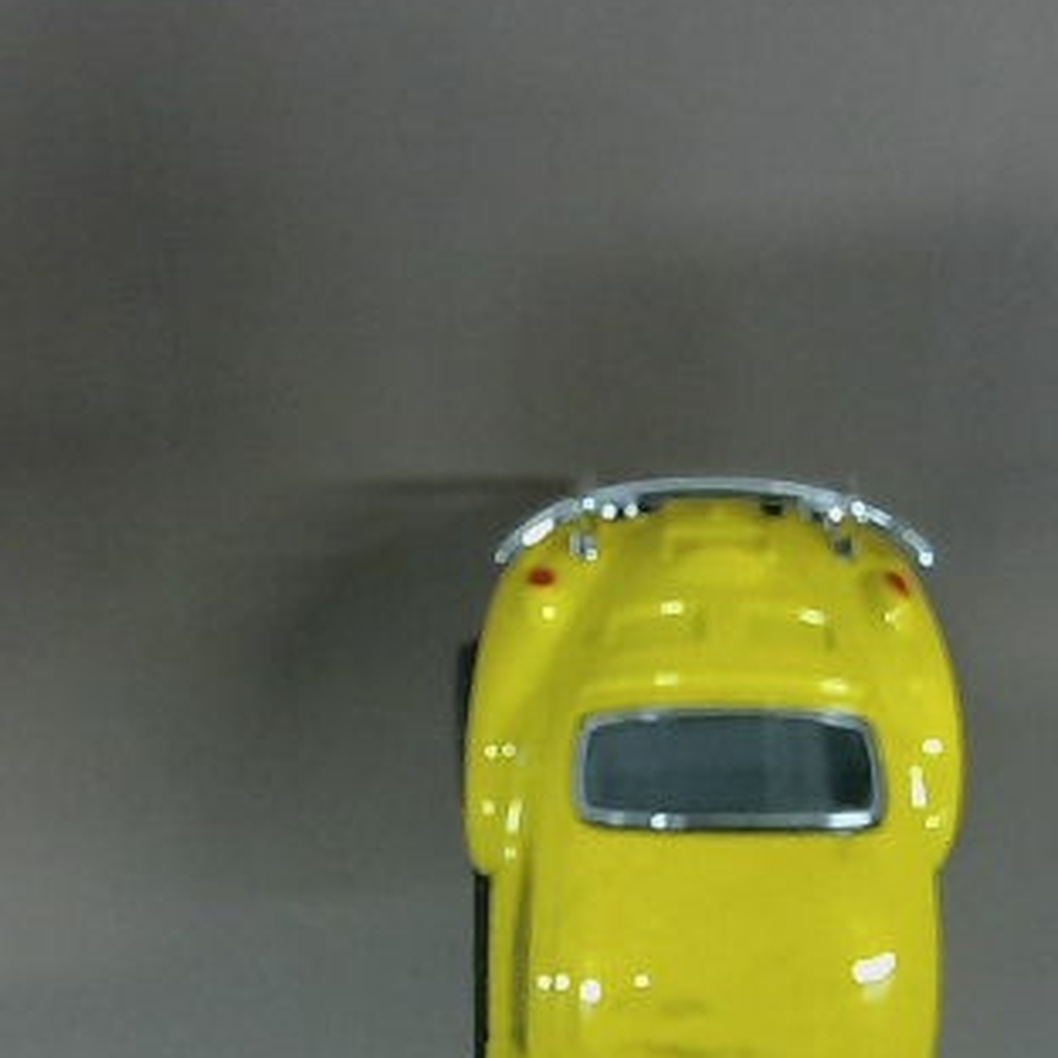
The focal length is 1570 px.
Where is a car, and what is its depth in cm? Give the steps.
Position in the image: (710, 710)
Endpoints: (483, 998), (937, 998)
Size in pixels = 937 - 483 = 454 px
Real size ≈ 4.1 cm
Distance = focal length · real size / size in pixels = 1570 · 4.1 / 454 = 14.2 cm
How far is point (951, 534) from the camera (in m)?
0.174
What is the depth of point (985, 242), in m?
0.161
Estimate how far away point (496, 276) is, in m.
0.160
